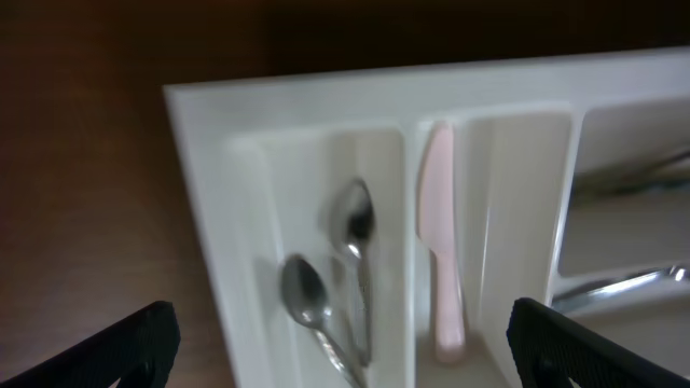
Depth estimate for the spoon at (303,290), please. 0.215 m
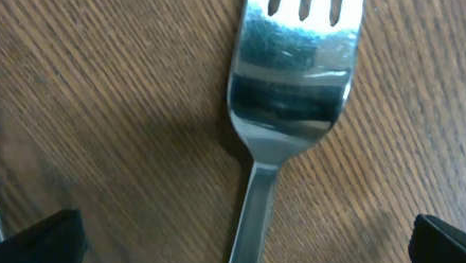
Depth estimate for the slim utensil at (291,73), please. 0.081 m
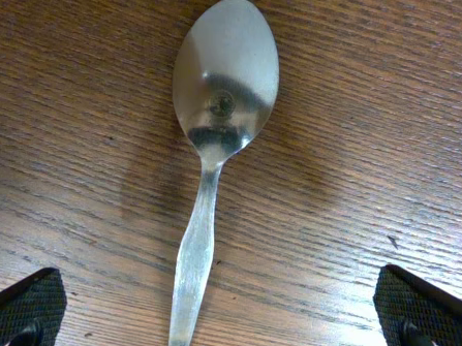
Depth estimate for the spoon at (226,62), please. 0.087 m
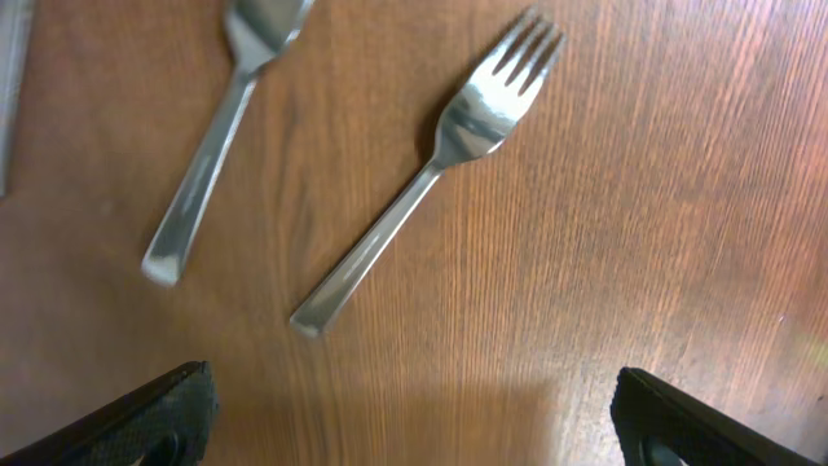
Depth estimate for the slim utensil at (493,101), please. 0.167 m
